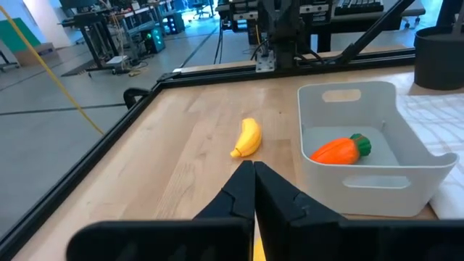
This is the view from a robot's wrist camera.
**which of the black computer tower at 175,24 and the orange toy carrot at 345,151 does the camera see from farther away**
the black computer tower

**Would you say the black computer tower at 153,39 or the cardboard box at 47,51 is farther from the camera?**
the cardboard box

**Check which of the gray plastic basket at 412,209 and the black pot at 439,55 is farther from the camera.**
the black pot

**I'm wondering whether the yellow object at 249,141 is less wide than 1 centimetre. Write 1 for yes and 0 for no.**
0

